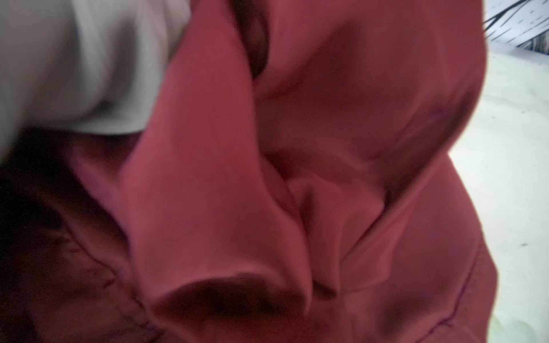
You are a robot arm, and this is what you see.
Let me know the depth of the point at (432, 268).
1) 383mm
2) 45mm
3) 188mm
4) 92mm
4
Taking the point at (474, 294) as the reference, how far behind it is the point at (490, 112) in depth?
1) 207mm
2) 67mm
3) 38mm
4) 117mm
3
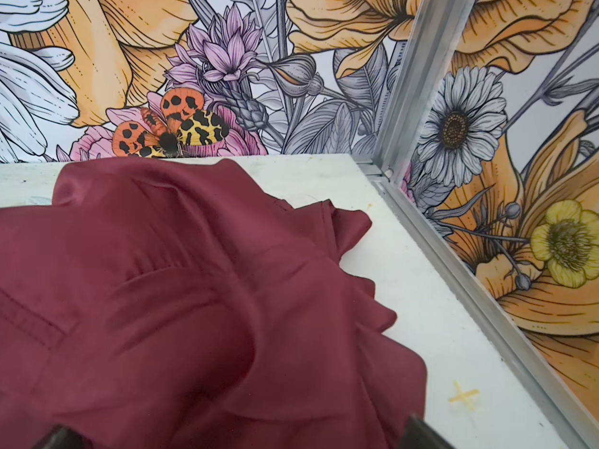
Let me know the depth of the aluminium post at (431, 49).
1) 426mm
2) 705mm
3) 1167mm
1
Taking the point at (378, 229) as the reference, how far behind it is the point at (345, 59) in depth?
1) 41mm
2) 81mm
2
